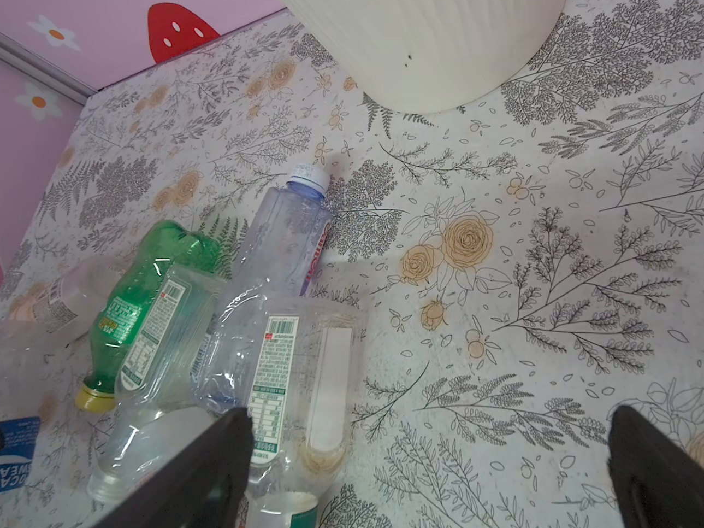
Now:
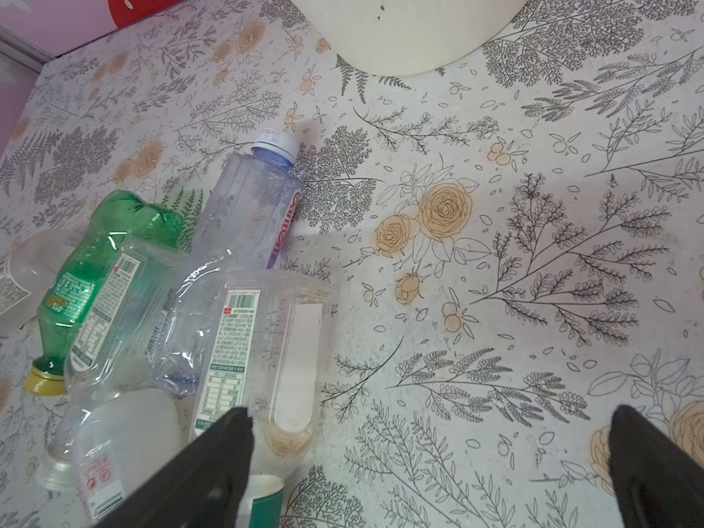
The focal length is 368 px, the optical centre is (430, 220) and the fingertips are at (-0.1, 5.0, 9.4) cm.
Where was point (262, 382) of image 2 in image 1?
[297, 402]
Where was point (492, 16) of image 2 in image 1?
[509, 60]
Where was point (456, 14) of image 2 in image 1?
[476, 60]
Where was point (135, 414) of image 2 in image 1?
[179, 431]
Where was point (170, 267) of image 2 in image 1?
[212, 292]
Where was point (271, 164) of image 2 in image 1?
[303, 196]
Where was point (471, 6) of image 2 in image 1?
[490, 53]
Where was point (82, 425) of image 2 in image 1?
[131, 441]
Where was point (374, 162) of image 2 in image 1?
[400, 194]
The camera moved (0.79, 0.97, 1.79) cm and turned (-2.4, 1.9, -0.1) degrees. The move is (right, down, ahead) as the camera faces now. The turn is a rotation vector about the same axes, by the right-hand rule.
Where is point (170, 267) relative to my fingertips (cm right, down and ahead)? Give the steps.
In image 1: (212, 292)
Lens distortion: small
With the camera's turn undone = (212, 292) rotated by (2.4, -1.9, 0.1) degrees = (197, 277)
Parallax in x = 197 - 170 = 27 px
Pixels from centre = 197 - 430 = -233 px
Depth = (focal length * move right - pixels from centre * move ahead) / parallax = (368 * 0.79 - (-233) * 1.79) / 27 = (290.72 - (-417.07)) / 27 = 707.79 / 27 = 26.2 cm
Right of the camera ≈ -18.5 cm
Down from the camera ≈ 3.1 cm
Offset = (right, down, depth) - fingertips = (-18.5, 3.1, 26.2) - (-0.1, 5.0, 9.4) = (-18.4, -1.9, 16.8) cm
Between the fingers? no
